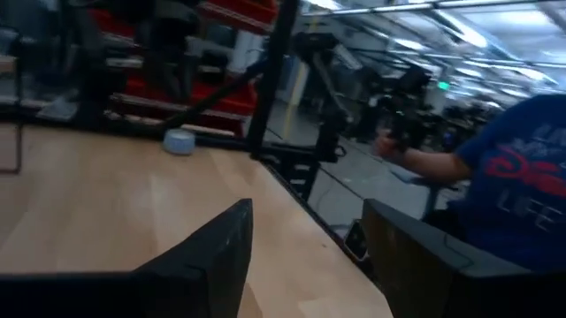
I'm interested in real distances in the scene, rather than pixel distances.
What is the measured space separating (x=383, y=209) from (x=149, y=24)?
1.547 ft

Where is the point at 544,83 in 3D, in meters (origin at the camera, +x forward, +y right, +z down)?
(3.809, 3.482, -1.058)

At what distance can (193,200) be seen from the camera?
437mm

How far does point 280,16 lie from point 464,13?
4.674m

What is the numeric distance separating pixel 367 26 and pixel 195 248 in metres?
5.429

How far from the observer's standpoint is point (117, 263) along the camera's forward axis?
0.279 meters

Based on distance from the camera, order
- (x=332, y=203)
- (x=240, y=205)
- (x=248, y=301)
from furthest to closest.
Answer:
(x=332, y=203) → (x=248, y=301) → (x=240, y=205)

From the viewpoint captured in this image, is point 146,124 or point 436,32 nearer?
point 146,124

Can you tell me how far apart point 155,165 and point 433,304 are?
1.706 feet

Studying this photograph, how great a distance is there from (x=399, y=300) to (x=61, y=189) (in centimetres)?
43.0

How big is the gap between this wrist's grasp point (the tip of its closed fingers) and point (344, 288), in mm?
272

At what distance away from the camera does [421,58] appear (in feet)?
14.808

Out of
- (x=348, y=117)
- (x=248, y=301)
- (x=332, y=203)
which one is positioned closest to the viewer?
(x=248, y=301)

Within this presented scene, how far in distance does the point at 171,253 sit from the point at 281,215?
408 millimetres

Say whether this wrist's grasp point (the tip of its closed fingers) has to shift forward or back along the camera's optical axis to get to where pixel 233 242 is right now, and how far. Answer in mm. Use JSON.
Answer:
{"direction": "back", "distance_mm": 34}

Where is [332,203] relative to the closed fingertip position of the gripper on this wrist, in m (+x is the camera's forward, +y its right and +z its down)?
(2.624, 0.446, 0.376)

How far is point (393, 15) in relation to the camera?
4.566m

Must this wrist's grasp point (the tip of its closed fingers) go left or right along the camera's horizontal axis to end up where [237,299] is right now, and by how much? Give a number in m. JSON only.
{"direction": "left", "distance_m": 0.024}

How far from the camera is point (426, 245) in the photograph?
68mm

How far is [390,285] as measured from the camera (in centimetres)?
8.5

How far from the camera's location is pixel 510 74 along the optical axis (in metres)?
3.956

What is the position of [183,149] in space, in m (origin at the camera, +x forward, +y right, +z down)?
(0.591, -0.210, -0.026)

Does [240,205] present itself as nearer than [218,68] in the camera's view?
Yes

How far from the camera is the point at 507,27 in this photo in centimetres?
388.4

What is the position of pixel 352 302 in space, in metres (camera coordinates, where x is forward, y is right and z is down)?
(0.321, 0.076, 0.158)

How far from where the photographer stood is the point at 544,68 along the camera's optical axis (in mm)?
3790

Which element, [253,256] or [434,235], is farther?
[253,256]
